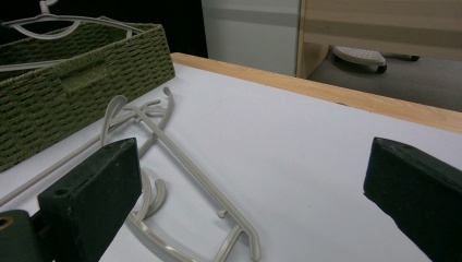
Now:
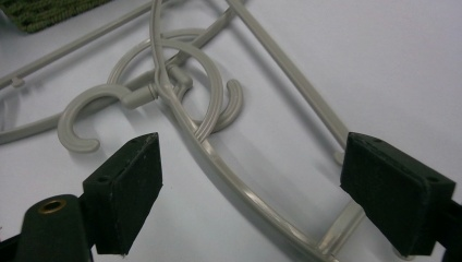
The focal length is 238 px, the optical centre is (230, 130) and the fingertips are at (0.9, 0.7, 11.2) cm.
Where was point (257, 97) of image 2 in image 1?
[176, 187]
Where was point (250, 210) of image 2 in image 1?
[167, 256]
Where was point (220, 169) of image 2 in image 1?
[151, 237]
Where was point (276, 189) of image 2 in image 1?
[187, 241]
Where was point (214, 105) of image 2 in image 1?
[145, 198]
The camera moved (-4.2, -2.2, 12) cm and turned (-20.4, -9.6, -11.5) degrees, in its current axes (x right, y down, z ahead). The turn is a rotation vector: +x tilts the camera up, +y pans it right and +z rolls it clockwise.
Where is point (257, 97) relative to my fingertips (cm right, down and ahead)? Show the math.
In image 1: (176, 187)
Lens distortion: small
Without the rotation = (176, 187) rotated by (20.4, 9.6, 11.5) degrees = (216, 94)
Parallax in x = 216 - 257 = -41 px
Pixels from centre = 216 - 230 = -14 px
Depth = (focal length × move right - pixels from centre × move ahead) / parallax = (238 × (-4.2) - (-14) × 12) / (-41) = (-999.6 - (-168)) / (-41) = -831.6 / (-41) = 20.3 cm
Right of the camera = (x - centre x) × depth / focal length = (257 - 230) × 20.3 / 238 = 2.3 cm
Down from the camera = (y - centre y) × depth / focal length = (97 - 130) × 20.3 / 238 = -2.8 cm
From the fingertips = (right, down, depth) - fingertips = (2.3, -2.8, 20.3) - (0.9, 0.7, 11.2) = (1.4, -3.5, 9.1) cm
Between the fingers? no
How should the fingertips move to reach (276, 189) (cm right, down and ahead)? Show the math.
In image 1: (187, 241)
Lens distortion: small
Without the rotation = (187, 241) rotated by (20.4, 9.6, 11.5) degrees = (218, 143)
Parallax in x = 218 - 276 = -58 px
Pixels from centre = 218 - 230 = -12 px
Depth = (focal length × move right - pixels from centre × move ahead) / parallax = (238 × (-4.2) - (-12) × 12) / (-58) = (-999.6 - (-144)) / (-58) = -855.6 / (-58) = 14.8 cm
Right of the camera = (x - centre x) × depth / focal length = (276 - 230) × 14.8 / 238 = 2.9 cm
Down from the camera = (y - centre y) × depth / focal length = (189 - 130) × 14.8 / 238 = 3.7 cm
From the fingertips = (right, down, depth) - fingertips = (2.9, 3.7, 14.8) - (0.9, 0.7, 11.2) = (2.0, 3.0, 3.6) cm
Between the fingers? no
